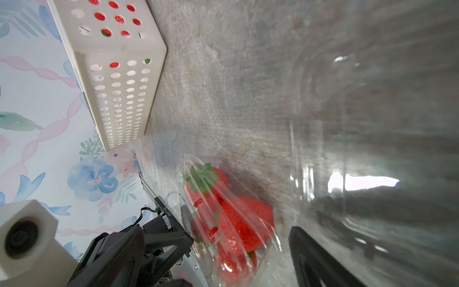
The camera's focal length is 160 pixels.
I need to center on the white perforated basket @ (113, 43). Shift left or right? Reply in plain English. Left, that's it.
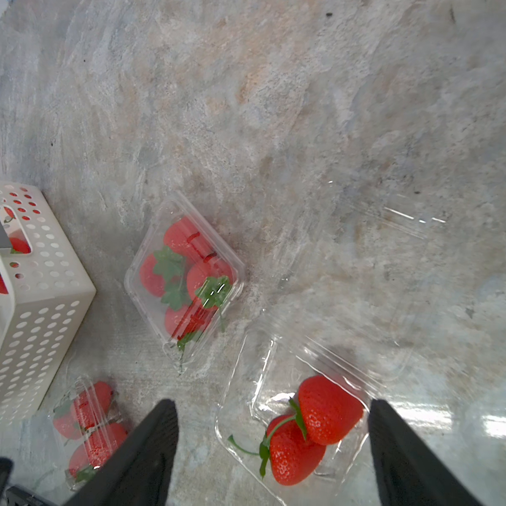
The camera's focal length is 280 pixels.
I need to center on the strawberry @ (330, 408). Shift left or right? Reply in plain English. Right, that's it.
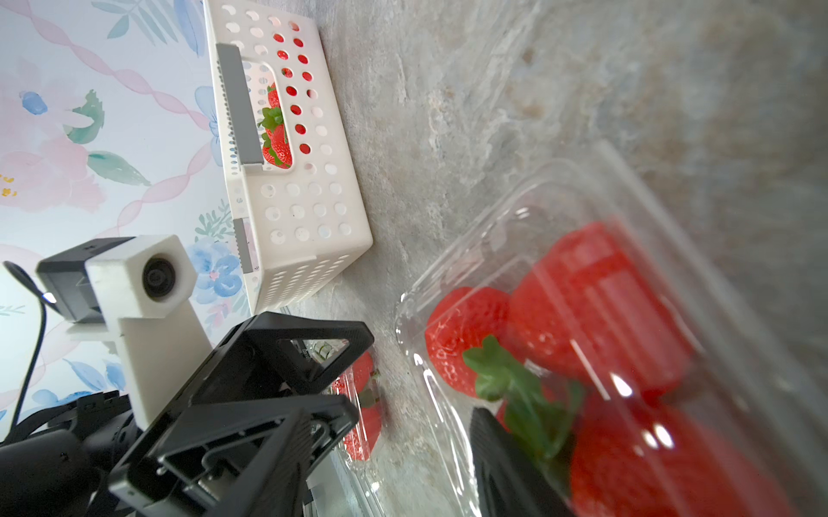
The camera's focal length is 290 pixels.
I need to center on the white perforated plastic basket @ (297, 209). Shift left or right? Reply in plain English. Left, that's it.
